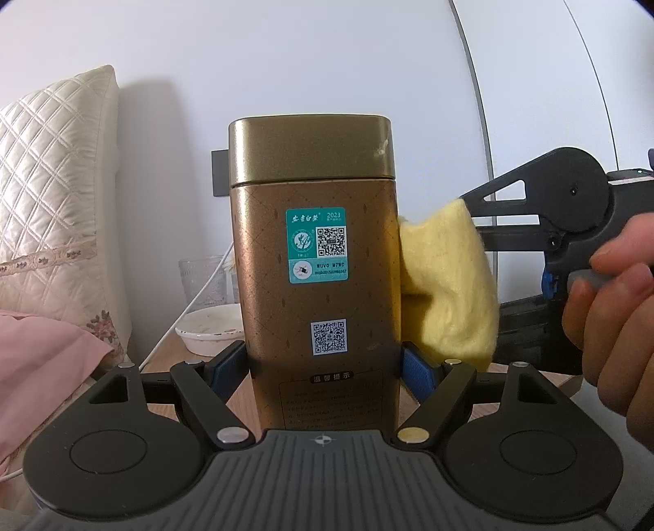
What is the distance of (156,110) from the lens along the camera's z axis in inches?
19.08

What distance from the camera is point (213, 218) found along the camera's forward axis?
0.549 meters

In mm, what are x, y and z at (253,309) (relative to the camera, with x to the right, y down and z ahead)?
(-28, 14, 109)

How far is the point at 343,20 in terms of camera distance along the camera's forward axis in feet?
1.842

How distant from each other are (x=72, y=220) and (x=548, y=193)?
580mm

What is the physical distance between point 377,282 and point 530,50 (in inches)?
25.81

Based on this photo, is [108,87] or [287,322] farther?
[108,87]

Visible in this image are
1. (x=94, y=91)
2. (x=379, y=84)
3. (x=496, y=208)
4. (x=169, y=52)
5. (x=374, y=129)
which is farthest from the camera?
(x=379, y=84)

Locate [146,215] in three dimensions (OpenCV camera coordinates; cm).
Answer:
(-35.5, -10.8, 50.9)

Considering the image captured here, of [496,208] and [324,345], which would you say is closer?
[324,345]

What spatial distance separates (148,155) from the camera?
495 mm

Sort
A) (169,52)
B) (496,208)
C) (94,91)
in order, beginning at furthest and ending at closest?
(169,52)
(94,91)
(496,208)

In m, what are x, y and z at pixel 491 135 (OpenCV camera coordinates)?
(0.367, -0.312, 0.591)

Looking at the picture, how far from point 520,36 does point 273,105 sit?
1.804ft

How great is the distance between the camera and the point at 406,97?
632 mm

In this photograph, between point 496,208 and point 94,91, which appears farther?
point 94,91

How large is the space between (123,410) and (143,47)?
74.5 centimetres

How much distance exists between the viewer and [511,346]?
148mm

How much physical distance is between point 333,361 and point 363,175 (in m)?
0.070

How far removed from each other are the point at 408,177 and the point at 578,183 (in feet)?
1.873

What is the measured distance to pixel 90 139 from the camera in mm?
377

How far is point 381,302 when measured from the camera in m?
0.115

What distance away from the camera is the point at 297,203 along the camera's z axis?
104 millimetres
